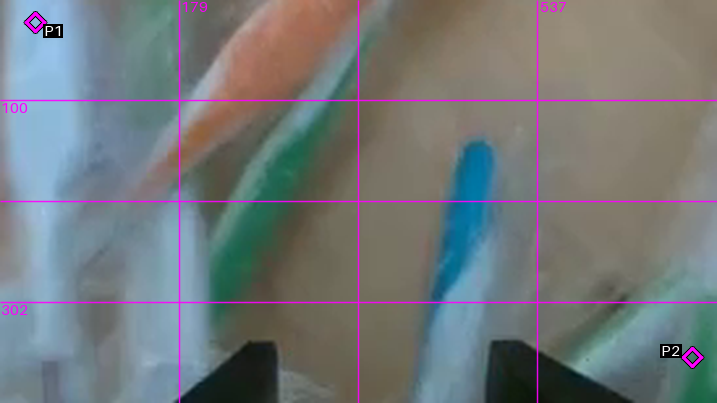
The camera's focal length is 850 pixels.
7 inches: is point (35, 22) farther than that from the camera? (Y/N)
N
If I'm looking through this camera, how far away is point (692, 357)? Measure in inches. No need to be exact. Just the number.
5
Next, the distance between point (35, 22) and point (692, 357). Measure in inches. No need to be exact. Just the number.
4
